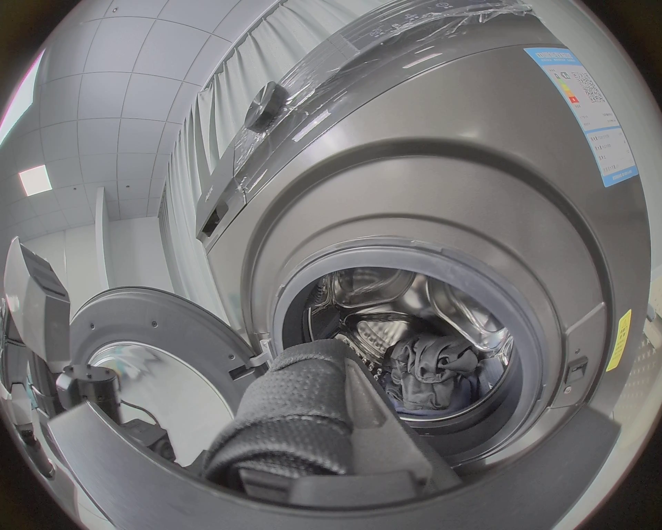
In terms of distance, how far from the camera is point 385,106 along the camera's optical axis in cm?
10.6

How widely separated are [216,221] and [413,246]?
302 mm

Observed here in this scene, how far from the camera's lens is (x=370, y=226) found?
14.7 cm

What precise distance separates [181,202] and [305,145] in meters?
2.221

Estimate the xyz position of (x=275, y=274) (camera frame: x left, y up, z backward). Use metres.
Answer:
(0.074, -0.012, -0.229)

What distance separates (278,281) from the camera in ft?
0.754

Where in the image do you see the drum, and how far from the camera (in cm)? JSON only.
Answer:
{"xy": [385, 296], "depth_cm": 44.7}

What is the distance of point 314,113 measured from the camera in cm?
13.4

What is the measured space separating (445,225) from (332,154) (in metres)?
0.109

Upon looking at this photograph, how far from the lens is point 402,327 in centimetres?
44.8

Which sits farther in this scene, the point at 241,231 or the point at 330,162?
the point at 241,231

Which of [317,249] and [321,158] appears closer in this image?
[321,158]

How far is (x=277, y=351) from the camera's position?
25.3 cm

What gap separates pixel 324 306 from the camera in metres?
0.535

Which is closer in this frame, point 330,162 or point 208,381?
point 330,162

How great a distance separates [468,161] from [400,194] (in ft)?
0.179

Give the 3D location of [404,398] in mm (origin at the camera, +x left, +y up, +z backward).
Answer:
(-140, -256, -278)

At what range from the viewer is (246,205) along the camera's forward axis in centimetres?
22.0
